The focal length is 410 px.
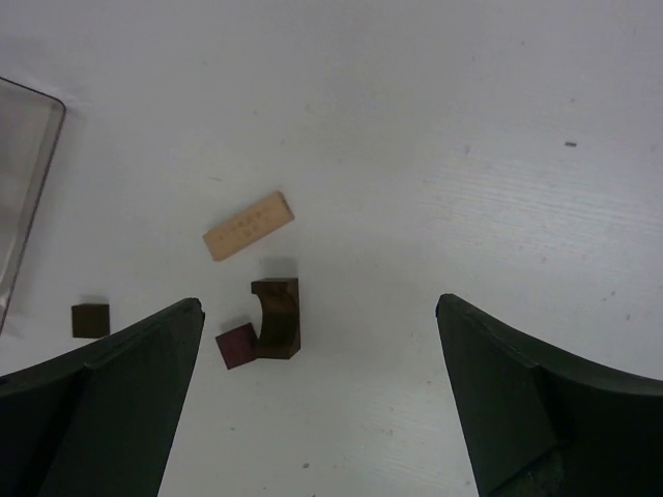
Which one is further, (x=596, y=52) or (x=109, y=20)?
(x=109, y=20)

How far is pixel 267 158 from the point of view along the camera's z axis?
1.112 ft

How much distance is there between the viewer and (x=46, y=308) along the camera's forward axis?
39.1 centimetres

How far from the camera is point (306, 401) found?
0.339 meters

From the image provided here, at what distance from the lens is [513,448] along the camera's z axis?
8.7 cm

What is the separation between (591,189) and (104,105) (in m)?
0.411

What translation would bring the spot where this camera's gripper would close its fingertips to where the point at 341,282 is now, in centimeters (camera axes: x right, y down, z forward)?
(1.1, 0.5, 18.1)

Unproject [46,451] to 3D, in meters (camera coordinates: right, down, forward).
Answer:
(-0.049, 0.034, 0.069)

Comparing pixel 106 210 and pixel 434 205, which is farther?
pixel 106 210

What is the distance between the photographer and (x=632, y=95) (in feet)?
0.925

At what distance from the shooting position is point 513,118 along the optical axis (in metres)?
0.299

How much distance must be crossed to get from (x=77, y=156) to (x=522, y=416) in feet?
1.387

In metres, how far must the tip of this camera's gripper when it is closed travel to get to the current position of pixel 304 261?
0.188

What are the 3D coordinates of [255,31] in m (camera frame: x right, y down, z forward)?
(-0.065, -0.183, 0.337)

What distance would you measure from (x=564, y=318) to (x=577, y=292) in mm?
21

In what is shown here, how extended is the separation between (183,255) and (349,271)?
0.484 ft

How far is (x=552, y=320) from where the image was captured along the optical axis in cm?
29.8

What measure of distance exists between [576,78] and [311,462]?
36.0 centimetres

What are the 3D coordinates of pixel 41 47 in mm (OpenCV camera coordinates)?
(-275, -193, 381)

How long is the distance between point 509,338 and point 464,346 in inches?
0.84

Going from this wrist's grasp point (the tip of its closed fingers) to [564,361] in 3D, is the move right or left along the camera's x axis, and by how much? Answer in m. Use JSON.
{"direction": "right", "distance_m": 0.053}

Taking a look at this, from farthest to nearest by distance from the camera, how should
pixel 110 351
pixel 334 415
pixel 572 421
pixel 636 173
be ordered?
1. pixel 334 415
2. pixel 636 173
3. pixel 110 351
4. pixel 572 421

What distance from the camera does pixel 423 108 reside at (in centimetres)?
31.2

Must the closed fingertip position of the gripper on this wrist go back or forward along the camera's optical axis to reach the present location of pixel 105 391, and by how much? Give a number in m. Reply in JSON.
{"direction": "back", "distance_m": 0.063}

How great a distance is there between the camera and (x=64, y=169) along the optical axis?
0.381 m

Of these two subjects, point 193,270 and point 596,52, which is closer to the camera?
point 596,52

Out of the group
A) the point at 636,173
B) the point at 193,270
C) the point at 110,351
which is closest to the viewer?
the point at 110,351
